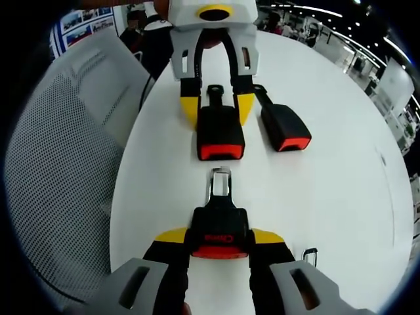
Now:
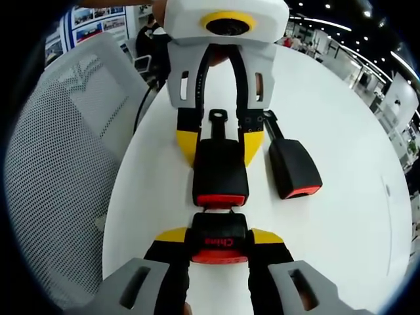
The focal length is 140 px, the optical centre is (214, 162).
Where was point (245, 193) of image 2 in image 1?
[242, 143]
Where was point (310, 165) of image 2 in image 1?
[299, 122]
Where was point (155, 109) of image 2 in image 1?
[156, 92]
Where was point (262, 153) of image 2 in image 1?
[255, 117]
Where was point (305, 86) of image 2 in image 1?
[294, 66]
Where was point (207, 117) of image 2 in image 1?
[205, 90]
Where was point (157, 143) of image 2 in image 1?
[161, 116]
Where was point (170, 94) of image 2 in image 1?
[174, 68]
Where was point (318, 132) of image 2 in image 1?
[307, 102]
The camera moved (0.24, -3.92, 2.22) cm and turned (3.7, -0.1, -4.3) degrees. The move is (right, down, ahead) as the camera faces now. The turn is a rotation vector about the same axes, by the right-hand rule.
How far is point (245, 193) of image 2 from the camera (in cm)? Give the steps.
Match in image 1: (242, 143)
Lens distortion: small
With the camera's turn undone = (242, 143) rotated by (-3.7, 0.1, 4.3) degrees = (243, 154)
Shift in y = 154 - 193 = -39 px
Pixels from centre = 154 - 162 = -8 px
Depth = (focal length × move down - pixels from centre × move ahead) / shift = (140 × (-3.92) - (-8) × 2.22) / (-39) = (-548.8 - (-17.76)) / (-39) = -531.04 / (-39) = 13.6 cm
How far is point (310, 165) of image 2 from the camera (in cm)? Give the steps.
Match in image 1: (299, 122)
Lens distortion: too large to triangulate
Depth ≈ 13.9 cm
